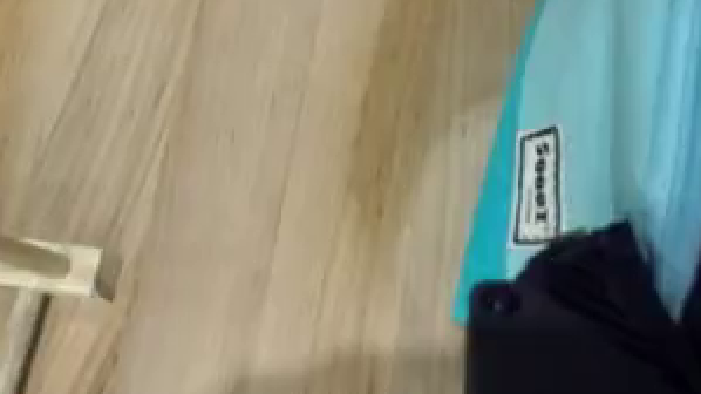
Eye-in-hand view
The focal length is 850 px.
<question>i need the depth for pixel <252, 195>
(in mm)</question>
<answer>Roughly 296 millimetres</answer>
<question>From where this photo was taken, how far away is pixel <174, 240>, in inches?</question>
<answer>Roughly 11.7 inches</answer>
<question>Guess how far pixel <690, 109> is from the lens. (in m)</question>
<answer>Roughly 0.174 metres</answer>
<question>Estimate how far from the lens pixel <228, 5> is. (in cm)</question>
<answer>Roughly 32.0 centimetres</answer>
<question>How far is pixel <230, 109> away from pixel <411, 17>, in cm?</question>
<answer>Roughly 7.2 centimetres</answer>
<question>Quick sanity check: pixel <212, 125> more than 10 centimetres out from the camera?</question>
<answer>Yep</answer>
